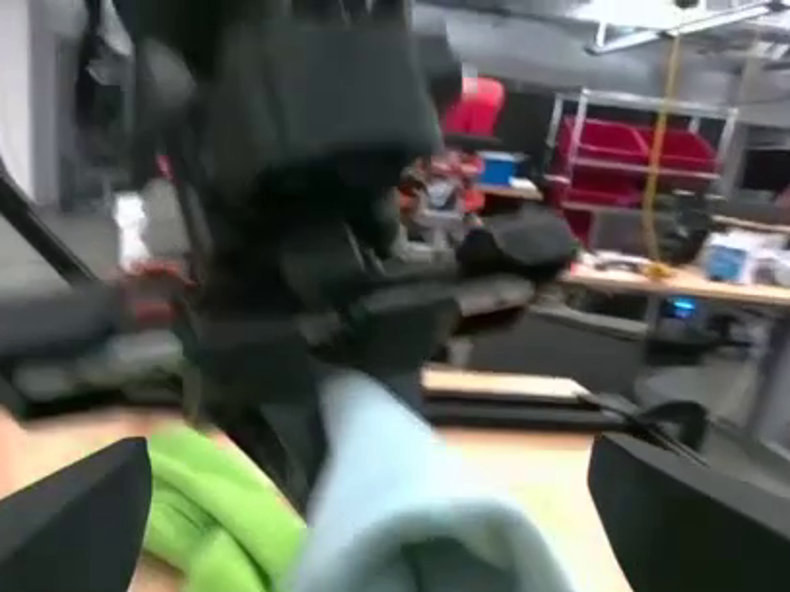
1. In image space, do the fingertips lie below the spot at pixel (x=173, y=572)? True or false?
False
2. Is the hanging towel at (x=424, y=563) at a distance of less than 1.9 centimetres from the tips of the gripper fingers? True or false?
False
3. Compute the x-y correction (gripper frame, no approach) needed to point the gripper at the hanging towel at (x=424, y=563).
Right by 1.2 centimetres, down by 2.8 centimetres
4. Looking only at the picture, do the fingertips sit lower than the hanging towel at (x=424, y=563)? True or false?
False
